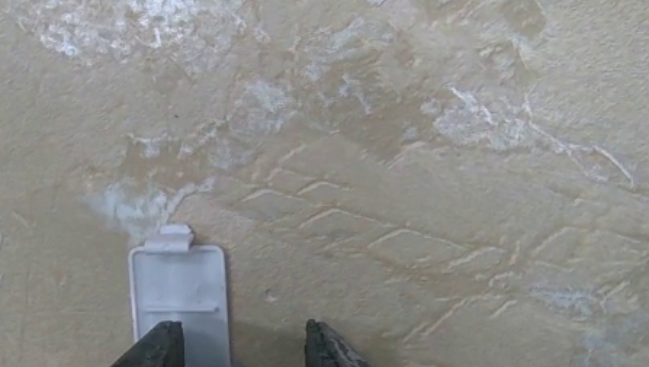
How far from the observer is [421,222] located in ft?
0.483

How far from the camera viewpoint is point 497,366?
149 millimetres

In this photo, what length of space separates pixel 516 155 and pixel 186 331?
0.087m

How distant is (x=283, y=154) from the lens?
14.7cm

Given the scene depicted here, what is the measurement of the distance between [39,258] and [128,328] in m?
0.029

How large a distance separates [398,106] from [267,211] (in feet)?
0.125

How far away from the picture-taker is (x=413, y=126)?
14.5 cm

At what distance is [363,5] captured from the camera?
0.144m

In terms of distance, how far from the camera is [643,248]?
0.145m

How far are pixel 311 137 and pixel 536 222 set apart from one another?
0.054 metres

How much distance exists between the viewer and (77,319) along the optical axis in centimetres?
15.3

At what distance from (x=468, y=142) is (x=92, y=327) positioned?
0.101 metres

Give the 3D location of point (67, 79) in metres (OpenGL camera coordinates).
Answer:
(-0.062, 0.025, -0.148)

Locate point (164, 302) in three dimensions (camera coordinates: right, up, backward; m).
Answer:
(-0.039, -0.029, -0.150)

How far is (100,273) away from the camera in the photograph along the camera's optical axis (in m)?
0.151

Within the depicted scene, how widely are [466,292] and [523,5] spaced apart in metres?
0.064

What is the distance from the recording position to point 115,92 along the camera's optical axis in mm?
148

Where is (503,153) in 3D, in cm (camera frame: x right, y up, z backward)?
(3.9, 0.6, -14.5)
